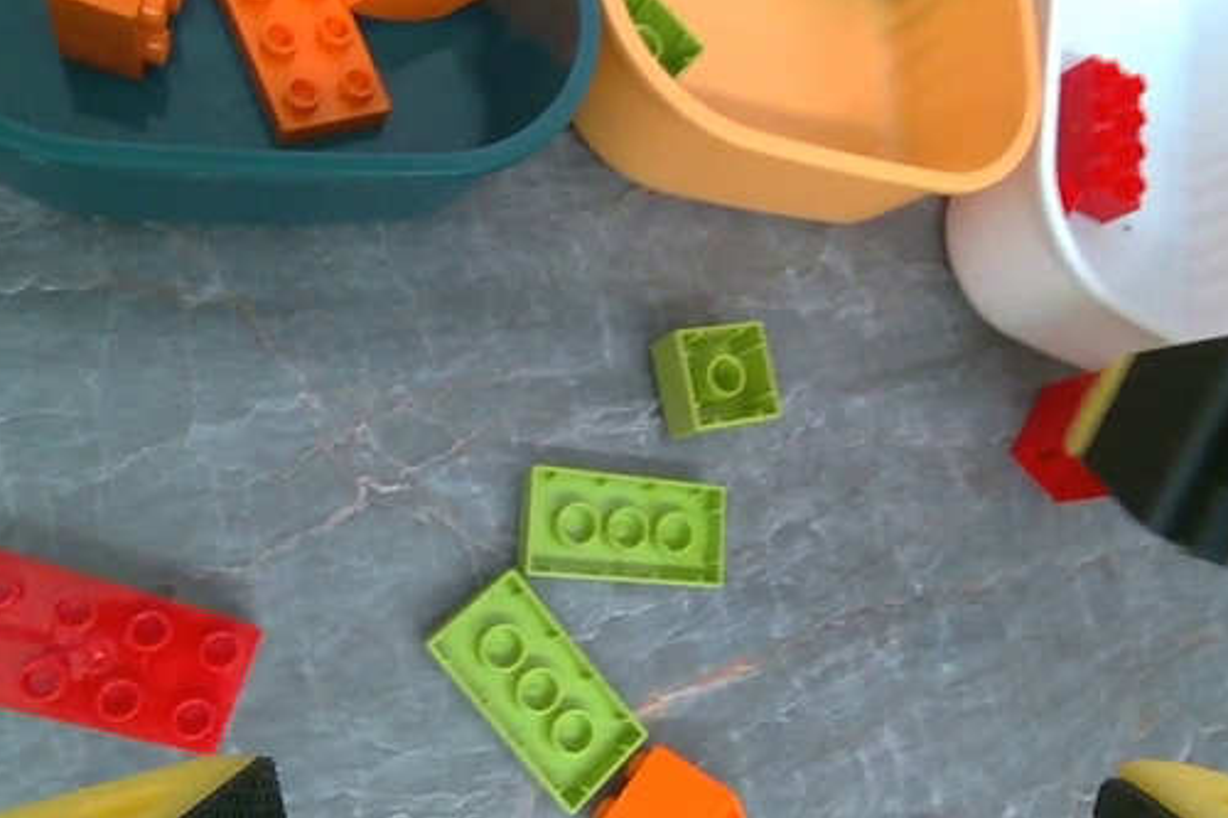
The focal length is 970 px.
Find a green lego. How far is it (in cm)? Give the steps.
Position in the image: (521, 669)
Endpoints: (467, 604), (610, 776)
Size in pixels = √((610 − 467)² + (776 − 604)²) = 224 px
Real size ≈ 6.4 cm
Distance = focal length × real size / size in pixels = 970 × 6.4 / 224 = 27.7 cm
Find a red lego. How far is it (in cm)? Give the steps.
Position in the image: (35, 637)
Endpoints: (66, 720), (106, 584)
Size in pixels = √((106 − 66)² + (720 − 584)²) = 142 px
Real size ≈ 3.1 cm
Distance = focal length × real size / size in pixels = 970 × 3.1 / 142 = 21.2 cm
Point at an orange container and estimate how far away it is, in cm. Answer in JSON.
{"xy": [831, 104], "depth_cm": 36.4}
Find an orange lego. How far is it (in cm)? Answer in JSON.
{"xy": [308, 60], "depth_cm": 26.7}
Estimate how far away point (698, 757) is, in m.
0.30
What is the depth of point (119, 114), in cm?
25.2
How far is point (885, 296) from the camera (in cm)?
36.6
